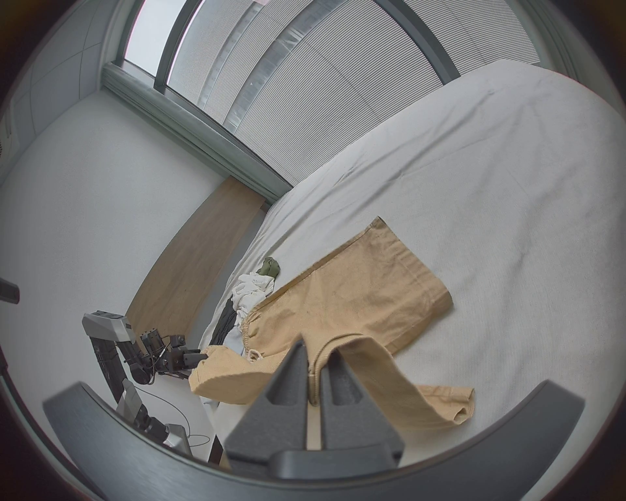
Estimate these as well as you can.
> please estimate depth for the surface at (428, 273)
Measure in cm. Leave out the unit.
20.0
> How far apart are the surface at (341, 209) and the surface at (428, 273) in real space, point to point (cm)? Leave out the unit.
33.5
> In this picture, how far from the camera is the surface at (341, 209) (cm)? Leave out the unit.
49.0
